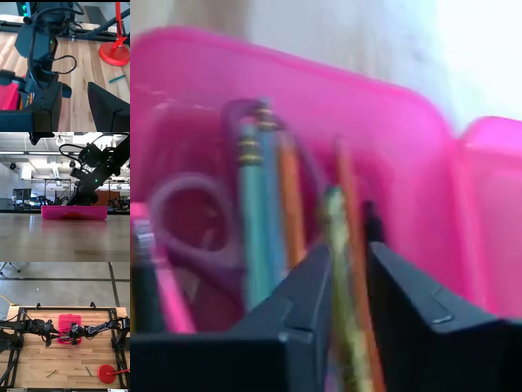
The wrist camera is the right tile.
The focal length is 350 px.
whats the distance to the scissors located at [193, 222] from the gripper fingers 69 mm
